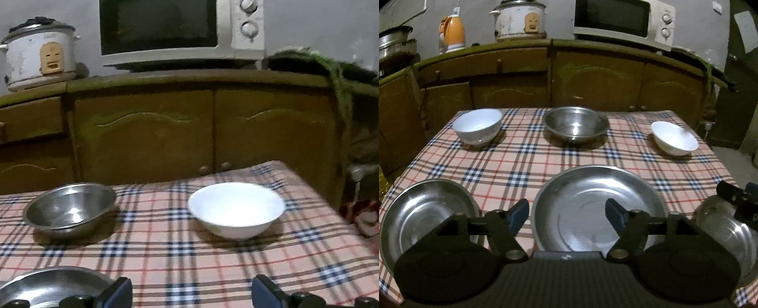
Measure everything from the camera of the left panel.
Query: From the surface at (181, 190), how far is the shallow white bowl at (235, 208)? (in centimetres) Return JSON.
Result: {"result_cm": 14.4}
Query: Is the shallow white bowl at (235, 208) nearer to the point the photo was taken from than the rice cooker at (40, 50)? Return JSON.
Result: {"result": true}
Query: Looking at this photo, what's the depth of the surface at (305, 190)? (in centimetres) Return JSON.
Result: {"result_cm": 56.5}
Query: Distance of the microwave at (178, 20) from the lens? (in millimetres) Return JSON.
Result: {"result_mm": 752}
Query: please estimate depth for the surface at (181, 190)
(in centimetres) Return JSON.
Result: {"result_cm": 59.0}
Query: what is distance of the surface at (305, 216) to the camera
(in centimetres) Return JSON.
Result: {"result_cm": 47.3}
